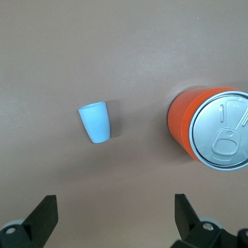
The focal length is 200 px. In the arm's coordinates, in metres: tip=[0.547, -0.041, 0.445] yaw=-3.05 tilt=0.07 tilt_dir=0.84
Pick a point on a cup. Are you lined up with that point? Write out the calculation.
Cup: at (95, 123)
Going straight down, the gripper lands at: (131, 121)
Offset right in the picture ≈ -0.098 m
Offset up in the picture ≈ 0.003 m
Picture right, in the arm's axes = (cos(yaw), sin(yaw)) = (cos(-3.05), sin(-3.05)) = (-0.996, -0.091)
Picture up, in the arm's axes = (-sin(yaw), cos(yaw)) = (0.091, -0.996)
Move = offset right × picture right + offset up × picture up = -0.098 × (-0.996, -0.091) + 0.003 × (0.091, -0.996) = (0.098, 0.006) m
Target = tip + move = (0.547, -0.041) + (0.098, 0.006) = (0.645, -0.035) m
Length of the move = √(0.098² + 0.006²) = 0.098 m
Lined up (within 0.02 m)? 0.098 ≥ 0.02, so no
